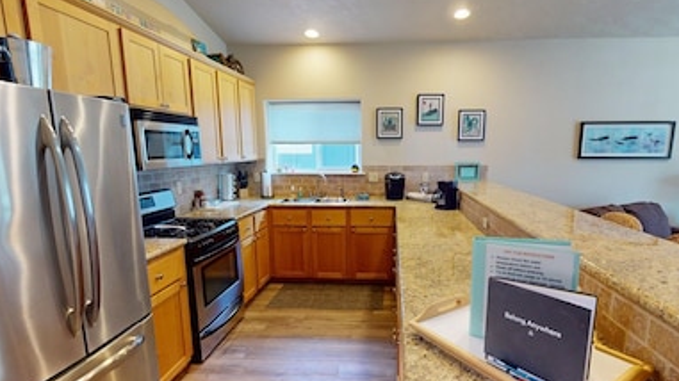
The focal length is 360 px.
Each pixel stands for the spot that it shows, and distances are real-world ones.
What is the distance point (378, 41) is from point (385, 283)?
8.57ft

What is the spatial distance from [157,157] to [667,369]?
8.64ft

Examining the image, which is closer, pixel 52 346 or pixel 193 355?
pixel 52 346

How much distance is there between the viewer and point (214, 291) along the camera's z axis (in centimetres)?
256

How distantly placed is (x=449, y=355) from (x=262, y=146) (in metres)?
3.71

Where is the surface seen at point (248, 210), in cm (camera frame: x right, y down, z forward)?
(-79, 20, 331)

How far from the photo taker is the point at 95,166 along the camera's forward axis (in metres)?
1.47

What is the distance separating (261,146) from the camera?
4272mm

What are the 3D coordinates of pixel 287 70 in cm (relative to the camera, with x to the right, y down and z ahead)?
(-53, -132, 413)

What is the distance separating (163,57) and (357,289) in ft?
8.39

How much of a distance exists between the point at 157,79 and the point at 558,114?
3.82 m

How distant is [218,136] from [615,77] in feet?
13.4

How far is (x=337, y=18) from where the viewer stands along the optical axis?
3488 millimetres

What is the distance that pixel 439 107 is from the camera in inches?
155

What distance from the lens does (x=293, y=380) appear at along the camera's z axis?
216 cm

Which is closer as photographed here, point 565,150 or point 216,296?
point 216,296

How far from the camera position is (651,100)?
11.7ft

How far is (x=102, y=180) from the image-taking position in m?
1.50

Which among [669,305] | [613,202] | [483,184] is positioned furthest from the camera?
[613,202]

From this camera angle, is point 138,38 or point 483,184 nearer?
point 138,38

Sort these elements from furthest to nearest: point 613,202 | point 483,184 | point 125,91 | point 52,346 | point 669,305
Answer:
point 613,202 → point 483,184 → point 125,91 → point 52,346 → point 669,305

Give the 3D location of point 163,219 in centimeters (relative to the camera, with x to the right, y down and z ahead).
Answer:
(-132, 24, 285)

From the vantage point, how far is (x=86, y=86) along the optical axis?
2005 mm
